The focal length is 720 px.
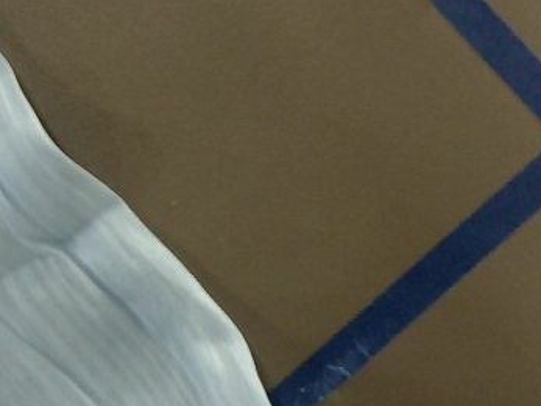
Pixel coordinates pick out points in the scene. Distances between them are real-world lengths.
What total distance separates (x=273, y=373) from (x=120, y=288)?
1.71 inches

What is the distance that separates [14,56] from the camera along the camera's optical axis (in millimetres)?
184

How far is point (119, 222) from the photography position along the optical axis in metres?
0.181

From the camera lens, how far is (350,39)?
180mm

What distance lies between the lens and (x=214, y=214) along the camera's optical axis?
0.600 feet

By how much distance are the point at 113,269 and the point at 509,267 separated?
9.7cm

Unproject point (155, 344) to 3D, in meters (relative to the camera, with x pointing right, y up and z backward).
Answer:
(-0.029, -0.035, -0.182)

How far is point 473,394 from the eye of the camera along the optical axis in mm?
182

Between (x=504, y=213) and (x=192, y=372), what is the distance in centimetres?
8.6

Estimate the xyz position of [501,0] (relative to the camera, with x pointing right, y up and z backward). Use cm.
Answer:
(5.8, 5.0, -17.8)

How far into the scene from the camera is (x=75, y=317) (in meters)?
0.182

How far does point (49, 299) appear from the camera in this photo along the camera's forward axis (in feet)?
0.598

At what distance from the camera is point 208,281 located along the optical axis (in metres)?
0.184

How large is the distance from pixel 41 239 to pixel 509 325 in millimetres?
117

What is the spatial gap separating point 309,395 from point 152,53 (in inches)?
3.71

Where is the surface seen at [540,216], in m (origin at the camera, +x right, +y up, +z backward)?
(0.066, -0.003, -0.179)

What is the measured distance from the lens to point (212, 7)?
0.181m

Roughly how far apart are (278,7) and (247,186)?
0.046 m
